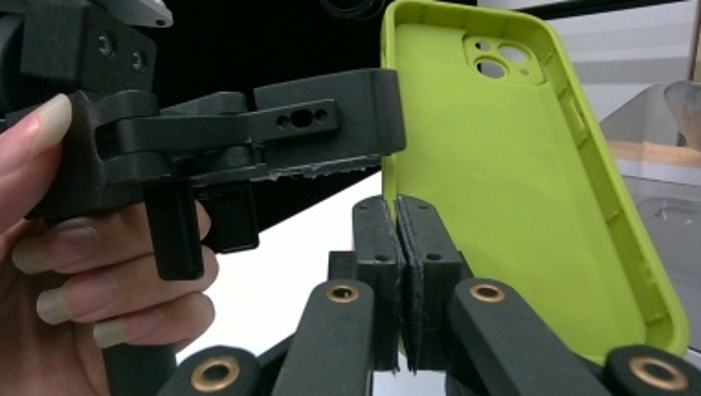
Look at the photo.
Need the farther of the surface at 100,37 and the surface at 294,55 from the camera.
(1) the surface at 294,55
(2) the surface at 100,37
(1)

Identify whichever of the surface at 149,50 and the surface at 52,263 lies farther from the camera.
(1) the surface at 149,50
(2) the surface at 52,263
(1)

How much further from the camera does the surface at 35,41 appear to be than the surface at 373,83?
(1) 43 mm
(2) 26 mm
(2)

